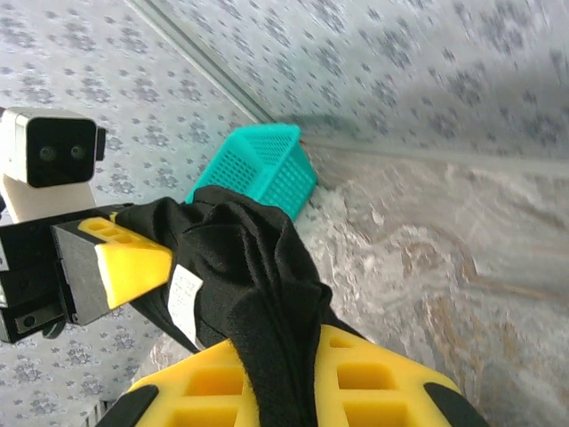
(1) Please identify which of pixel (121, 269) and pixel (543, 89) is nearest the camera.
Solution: That's pixel (121, 269).
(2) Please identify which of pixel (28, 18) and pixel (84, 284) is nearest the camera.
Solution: That's pixel (84, 284).
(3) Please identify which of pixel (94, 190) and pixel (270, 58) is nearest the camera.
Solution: That's pixel (270, 58).
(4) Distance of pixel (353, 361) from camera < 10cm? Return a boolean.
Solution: true
